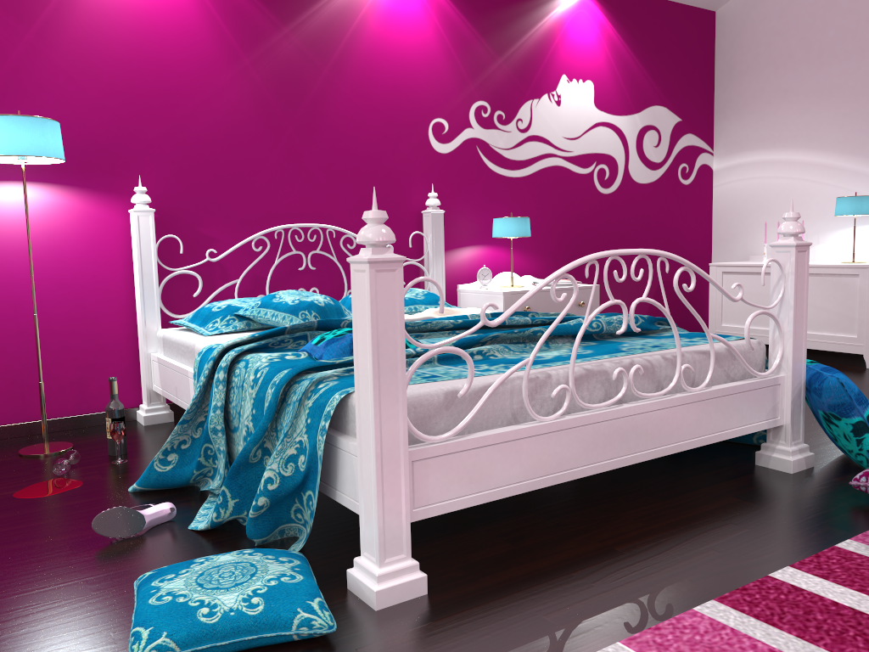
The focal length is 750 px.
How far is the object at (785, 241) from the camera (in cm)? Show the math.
Endpoints: (788, 215), (788, 264)
Physical size ≈ 32.8 cm
Size in pixels = 264 - 215 = 49 px
Depth = focal length × physical size / size in pixels = 750 × 32.8 / 49 = 502.0 cm
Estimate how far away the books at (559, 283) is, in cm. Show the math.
Endpoints: (533, 282), (572, 283)
Physical size ≈ 23.6 cm
Size in pixels = √((572 - 533)² + (283 - 282)²) = 39 px
Depth = focal length × physical size / size in pixels = 750 × 23.6 / 39 = 453.8 cm
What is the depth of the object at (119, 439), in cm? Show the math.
Endpoints: (116, 421), (119, 464)
Physical size ≈ 16.6 cm
Size in pixels = √((119 - 116)² + (464 - 421)²) = 43 px
Depth = focal length × physical size / size in pixels = 750 × 16.6 / 43 = 289.5 cm
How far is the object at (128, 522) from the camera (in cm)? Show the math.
Endpoints: (92, 523), (175, 515)
Physical size ≈ 24.1 cm
Size in pixels = √((175 - 92)² + (523 - 515)²) = 83 px
Depth = focal length × physical size / size in pixels = 750 × 24.1 / 83 = 217.8 cm
